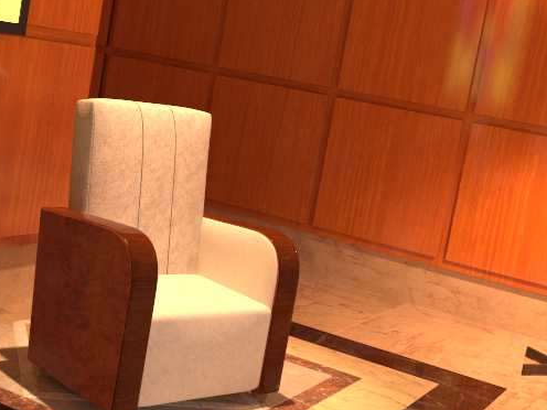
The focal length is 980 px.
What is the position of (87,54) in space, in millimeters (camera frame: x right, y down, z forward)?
(-738, -598, 3845)

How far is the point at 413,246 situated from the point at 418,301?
1.03 ft

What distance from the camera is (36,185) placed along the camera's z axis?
3.75m

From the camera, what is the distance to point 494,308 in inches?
206

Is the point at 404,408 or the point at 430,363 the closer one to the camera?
the point at 404,408

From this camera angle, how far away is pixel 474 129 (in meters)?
5.18

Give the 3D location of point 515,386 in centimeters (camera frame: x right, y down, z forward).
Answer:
(103, 77, 424)

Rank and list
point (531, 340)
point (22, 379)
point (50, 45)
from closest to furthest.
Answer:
point (22, 379), point (50, 45), point (531, 340)

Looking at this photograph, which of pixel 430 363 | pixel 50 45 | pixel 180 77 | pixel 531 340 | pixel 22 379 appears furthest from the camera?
pixel 180 77

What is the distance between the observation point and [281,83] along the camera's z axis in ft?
18.7

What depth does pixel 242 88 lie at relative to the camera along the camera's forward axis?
5.81 metres

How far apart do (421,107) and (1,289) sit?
258 cm

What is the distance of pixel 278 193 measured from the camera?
573 centimetres

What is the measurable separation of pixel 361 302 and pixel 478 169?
0.94m

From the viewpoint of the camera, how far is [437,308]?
17.7ft

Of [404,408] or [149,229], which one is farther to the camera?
[404,408]

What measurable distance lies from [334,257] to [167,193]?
7.55 feet

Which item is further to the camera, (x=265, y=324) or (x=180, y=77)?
(x=180, y=77)

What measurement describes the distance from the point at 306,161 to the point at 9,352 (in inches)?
99.4

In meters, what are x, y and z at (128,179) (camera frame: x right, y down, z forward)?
(-0.50, -0.09, 3.38)

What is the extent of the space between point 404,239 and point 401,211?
0.52 feet

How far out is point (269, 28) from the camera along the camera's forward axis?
5699 mm

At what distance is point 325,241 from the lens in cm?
567
